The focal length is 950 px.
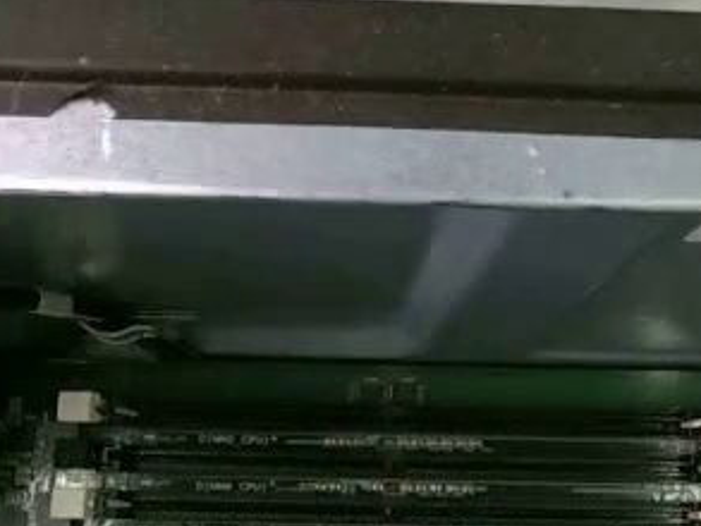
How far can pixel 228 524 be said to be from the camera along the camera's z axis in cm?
21.5

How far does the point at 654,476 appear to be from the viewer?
219 mm

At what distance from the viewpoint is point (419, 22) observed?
8.3cm

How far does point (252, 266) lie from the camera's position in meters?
0.160

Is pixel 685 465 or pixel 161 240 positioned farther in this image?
pixel 685 465

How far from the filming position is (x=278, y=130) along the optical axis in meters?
0.081

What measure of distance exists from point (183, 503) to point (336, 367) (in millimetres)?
46

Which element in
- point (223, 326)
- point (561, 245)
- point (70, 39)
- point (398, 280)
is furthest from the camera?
point (223, 326)

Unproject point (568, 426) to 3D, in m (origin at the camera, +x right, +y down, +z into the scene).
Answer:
(0.051, 0.038, 0.223)

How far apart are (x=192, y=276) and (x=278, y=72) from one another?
0.295ft

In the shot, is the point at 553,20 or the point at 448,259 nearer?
the point at 553,20

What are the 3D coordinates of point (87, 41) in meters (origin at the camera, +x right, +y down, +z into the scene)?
(-0.023, -0.019, 0.081)

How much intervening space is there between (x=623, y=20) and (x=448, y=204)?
0.91 inches

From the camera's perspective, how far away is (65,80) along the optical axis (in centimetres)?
8.1

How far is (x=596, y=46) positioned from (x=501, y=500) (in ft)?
0.507

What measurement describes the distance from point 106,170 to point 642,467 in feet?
0.573

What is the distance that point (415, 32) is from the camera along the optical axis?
0.083 meters

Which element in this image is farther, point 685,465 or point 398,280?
point 685,465

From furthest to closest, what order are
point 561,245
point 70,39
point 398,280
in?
point 398,280
point 561,245
point 70,39

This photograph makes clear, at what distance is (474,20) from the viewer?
0.083m

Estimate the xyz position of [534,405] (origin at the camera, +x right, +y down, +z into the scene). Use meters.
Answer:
(0.043, 0.033, 0.224)

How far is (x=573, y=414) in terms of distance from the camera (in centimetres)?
22.3
